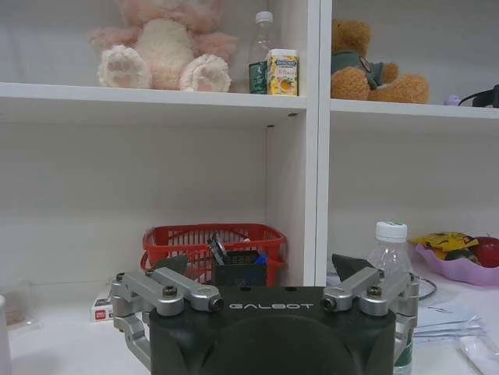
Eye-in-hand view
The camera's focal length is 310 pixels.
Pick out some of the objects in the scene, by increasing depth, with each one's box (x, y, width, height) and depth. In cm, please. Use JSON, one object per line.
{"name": "clear plastic bottle", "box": [367, 221, 45, 154], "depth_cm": 33.8}
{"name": "clear plastic bag", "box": [456, 335, 43, 40], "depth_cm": 37.6}
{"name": "black pen holder", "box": [212, 251, 55, 37], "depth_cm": 41.5}
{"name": "small white red box", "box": [90, 290, 24, 33], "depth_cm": 47.7}
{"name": "brown teddy bear", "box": [331, 20, 99, 84], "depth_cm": 48.2}
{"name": "pink plush toy", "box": [90, 0, 147, 92], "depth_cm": 50.7}
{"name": "clear plastic bottle", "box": [249, 11, 26, 84], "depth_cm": 56.1}
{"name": "purple bowl", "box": [416, 245, 83, 41], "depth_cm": 62.2}
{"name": "red plastic basket", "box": [140, 224, 147, 63], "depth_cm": 63.4}
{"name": "red apple", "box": [472, 237, 27, 31], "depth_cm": 67.0}
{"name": "yellow snack packet", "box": [410, 232, 69, 20], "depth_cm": 69.1}

